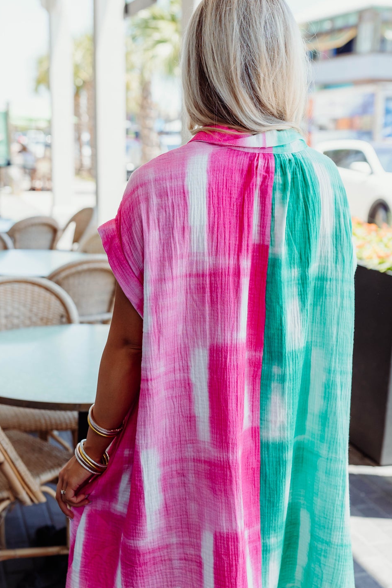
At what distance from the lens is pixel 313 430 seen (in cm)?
135

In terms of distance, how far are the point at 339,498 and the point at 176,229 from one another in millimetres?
598

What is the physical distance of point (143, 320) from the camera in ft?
4.02

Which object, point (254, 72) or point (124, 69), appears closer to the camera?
point (254, 72)

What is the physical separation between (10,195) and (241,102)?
20.2 m

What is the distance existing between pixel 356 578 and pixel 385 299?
4.34ft

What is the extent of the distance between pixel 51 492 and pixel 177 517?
0.90m

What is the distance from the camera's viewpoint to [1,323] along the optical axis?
292 cm

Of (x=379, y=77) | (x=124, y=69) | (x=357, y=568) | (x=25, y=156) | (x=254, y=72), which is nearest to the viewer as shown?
(x=254, y=72)

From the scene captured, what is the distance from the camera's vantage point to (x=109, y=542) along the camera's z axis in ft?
4.40

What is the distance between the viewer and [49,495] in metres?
3.19

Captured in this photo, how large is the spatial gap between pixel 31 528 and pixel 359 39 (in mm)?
37515

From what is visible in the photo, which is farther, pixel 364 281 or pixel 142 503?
pixel 364 281

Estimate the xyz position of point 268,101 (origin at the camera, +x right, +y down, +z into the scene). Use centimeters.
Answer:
(12, -32, 123)

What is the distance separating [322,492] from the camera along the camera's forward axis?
4.43ft

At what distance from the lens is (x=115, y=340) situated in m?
1.27

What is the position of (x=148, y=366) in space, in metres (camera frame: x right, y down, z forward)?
(-0.08, 0.12, 1.19)

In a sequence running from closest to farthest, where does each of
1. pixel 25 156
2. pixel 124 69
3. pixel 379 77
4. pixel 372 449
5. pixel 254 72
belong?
pixel 254 72
pixel 372 449
pixel 124 69
pixel 25 156
pixel 379 77

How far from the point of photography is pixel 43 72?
120 ft

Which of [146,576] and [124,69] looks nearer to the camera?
[146,576]

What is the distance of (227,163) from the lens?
118cm

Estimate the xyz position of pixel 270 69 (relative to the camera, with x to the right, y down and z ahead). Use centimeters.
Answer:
(12, -37, 121)

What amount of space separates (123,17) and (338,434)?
5594 millimetres
